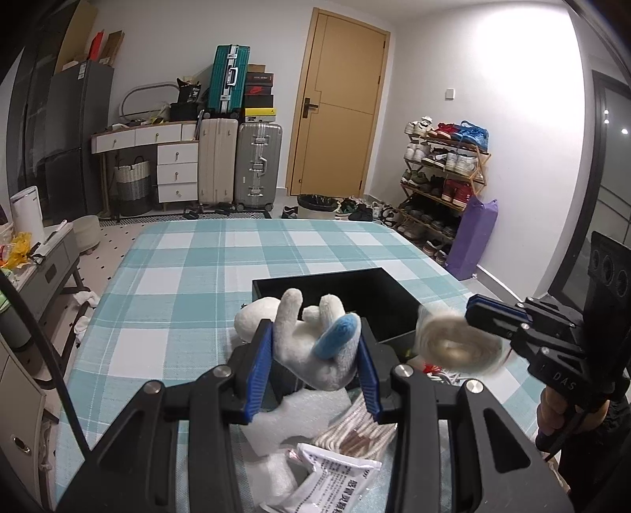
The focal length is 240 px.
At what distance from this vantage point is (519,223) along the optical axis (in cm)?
109.8

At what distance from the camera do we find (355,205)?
2.160 meters

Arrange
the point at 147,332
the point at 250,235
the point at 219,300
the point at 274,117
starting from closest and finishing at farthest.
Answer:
the point at 147,332 → the point at 219,300 → the point at 250,235 → the point at 274,117

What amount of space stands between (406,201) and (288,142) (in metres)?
1.270

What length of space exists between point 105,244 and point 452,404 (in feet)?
5.952

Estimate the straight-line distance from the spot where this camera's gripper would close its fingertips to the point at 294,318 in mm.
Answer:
20

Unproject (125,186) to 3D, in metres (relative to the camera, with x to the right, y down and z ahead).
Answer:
(-1.495, -0.608, 1.420)

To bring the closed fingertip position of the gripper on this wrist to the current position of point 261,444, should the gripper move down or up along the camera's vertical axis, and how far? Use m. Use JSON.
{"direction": "down", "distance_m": 0.112}

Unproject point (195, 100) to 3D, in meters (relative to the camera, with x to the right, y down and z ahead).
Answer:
(-0.906, -1.245, 1.384)

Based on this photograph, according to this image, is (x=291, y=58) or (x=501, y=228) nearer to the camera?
(x=501, y=228)

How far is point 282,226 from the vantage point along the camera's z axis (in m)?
0.597

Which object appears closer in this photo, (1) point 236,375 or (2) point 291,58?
(1) point 236,375

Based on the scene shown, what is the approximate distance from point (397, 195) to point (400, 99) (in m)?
1.073

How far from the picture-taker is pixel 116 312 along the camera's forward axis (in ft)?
0.819

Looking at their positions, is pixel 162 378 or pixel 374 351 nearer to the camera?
pixel 374 351

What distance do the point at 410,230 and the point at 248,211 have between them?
135.4 cm

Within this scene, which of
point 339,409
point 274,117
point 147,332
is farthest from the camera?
point 274,117

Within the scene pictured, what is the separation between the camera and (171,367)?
0.692 ft

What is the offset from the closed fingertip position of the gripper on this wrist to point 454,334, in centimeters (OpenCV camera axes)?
(10.8, 2.0, 2.6)

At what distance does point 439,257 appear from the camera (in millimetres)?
1542

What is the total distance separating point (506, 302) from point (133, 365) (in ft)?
5.889

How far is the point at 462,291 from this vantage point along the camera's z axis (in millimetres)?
445

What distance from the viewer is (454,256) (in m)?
1.389

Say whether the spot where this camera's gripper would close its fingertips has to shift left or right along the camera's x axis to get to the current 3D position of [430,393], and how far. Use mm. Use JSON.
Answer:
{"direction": "right", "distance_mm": 39}

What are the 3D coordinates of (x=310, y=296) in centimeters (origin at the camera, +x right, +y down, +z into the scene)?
(-0.4, 4.1, 29.3)

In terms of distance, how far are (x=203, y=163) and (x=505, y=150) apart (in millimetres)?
2175

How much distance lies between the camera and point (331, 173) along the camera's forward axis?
2527mm
